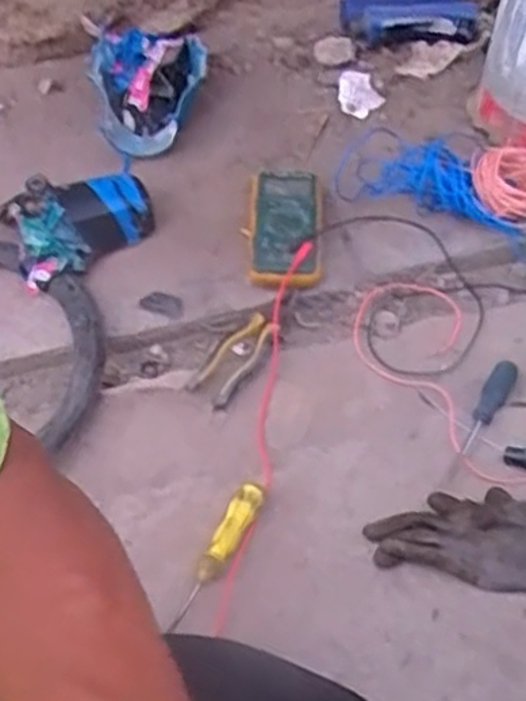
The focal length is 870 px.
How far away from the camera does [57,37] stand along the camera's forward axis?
1444 millimetres

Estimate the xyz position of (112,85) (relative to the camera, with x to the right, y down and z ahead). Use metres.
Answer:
(-0.232, -0.408, 1.353)

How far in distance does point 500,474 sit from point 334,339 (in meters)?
0.283

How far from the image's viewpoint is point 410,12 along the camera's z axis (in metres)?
1.501

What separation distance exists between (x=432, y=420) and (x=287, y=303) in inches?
9.97

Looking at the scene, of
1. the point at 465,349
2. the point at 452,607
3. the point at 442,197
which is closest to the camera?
the point at 452,607

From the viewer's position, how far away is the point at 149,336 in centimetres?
111.9

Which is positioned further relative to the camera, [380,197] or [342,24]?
[342,24]

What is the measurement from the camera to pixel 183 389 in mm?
1043

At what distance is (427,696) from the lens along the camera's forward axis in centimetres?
79.7

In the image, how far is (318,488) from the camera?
0.945 meters

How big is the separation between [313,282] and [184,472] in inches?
12.37

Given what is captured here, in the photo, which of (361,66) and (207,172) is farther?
(361,66)

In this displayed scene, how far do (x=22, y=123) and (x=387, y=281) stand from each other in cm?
68.5

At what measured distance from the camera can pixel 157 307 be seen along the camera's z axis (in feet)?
3.728

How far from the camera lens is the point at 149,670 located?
0.317 metres

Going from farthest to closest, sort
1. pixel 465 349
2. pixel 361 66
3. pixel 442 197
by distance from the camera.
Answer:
pixel 361 66, pixel 442 197, pixel 465 349

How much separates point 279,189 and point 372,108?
0.301 meters

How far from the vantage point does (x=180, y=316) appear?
3.706 feet

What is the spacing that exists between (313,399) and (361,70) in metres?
0.676

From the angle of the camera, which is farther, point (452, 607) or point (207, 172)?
point (207, 172)

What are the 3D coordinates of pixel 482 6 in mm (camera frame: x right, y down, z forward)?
(389, -612, 1583)

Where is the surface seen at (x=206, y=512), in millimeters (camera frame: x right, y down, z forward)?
(-61, 174, 923)
